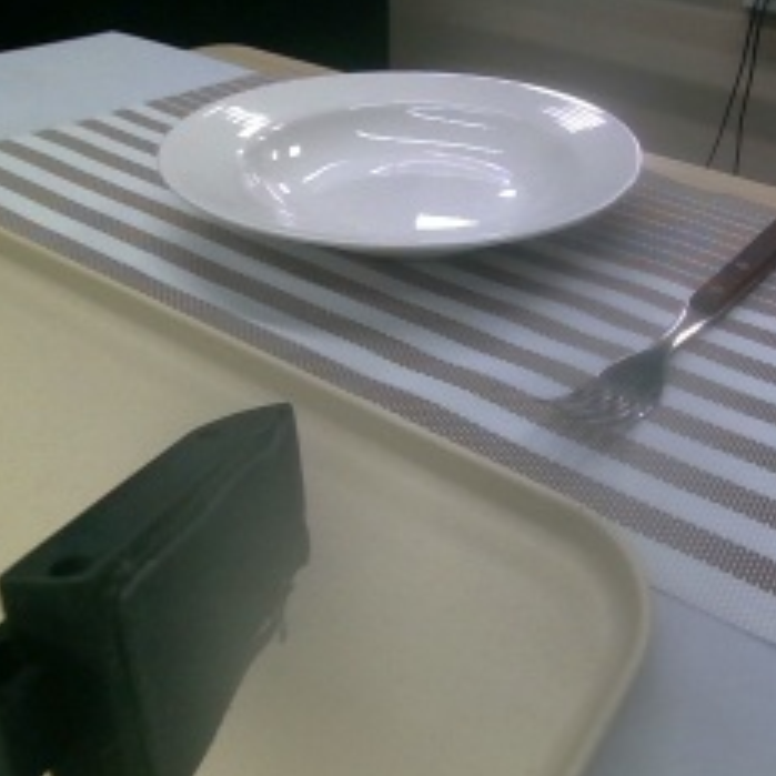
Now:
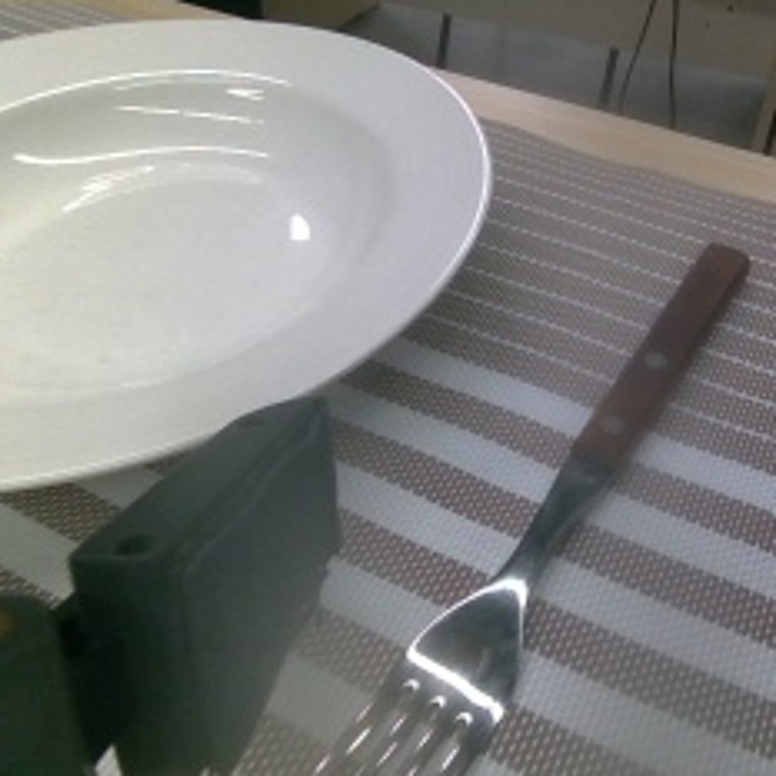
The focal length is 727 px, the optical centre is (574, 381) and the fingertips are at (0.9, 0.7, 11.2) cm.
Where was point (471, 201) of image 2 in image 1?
[625, 176]
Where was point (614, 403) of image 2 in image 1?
[718, 280]
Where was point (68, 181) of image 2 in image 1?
[382, 149]
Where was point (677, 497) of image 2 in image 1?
[755, 334]
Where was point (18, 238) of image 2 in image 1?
[356, 172]
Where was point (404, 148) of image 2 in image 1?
[582, 148]
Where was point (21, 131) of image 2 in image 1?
[365, 119]
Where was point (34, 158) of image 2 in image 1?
[367, 134]
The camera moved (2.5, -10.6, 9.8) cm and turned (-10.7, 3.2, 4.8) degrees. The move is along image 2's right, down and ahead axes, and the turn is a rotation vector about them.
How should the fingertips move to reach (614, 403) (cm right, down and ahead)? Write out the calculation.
Match in image 1: (718, 280)
Lens distortion: small
With the camera's turn undone = (718, 280) rotated by (10.7, -3.2, -4.8) degrees = (667, 127)
Disparity in y = 127 − 403 = -276 px
Pixels from centre = 127 − 381 = -254 px
Depth = (focal length × move down − pixels from centre × move ahead) ÷ disparity = (727 × (-10.6) − (-254) × 9.8) ÷ (-276) = (-7706.2 − (-2489.2)) ÷ (-276) = -5217 ÷ (-276) = 18.9 cm
Right of the camera = (x − centre x) × depth ÷ focal length = (614 − 574) × 18.9 ÷ 727 = 1.0 cm
Down from the camera = (y − centre y) × depth ÷ focal length = (403 − 381) × 18.9 ÷ 727 = 0.6 cm
From the fingertips = (right, down, depth) − fingertips = (1.0, 0.6, 18.9) − (0.9, 0.7, 11.2) = (0.1, -0.1, 7.7) cm
Would closing now pinch that exact spot? no
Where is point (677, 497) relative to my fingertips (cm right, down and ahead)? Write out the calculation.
Match in image 1: (755, 334)
Lens distortion: small
With the camera's turn undone = (755, 334) rotated by (10.7, -3.2, -4.8) degrees = (707, 182)
Disparity in y = 182 − 497 = -315 px
Pixels from centre = 182 − 381 = -199 px
Depth = (focal length × move down − pixels from centre × move ahead) ÷ disparity = (727 × (-10.6) − (-199) × 9.8) ÷ (-315) = (-7706.2 − (-1950.2)) ÷ (-315) = -5756 ÷ (-315) = 18.3 cm
Right of the camera = (x − centre x) × depth ÷ focal length = (677 − 574) × 18.3 ÷ 727 = 2.6 cm
Down from the camera = (y − centre y) × depth ÷ focal length = (497 − 381) × 18.3 ÷ 727 = 2.9 cm
From the fingertips = (right, down, depth) − fingertips = (2.6, 2.9, 18.3) − (0.9, 0.7, 11.2) = (1.7, 2.2, 7.1) cm
Would closing now pinch that exact spot? no
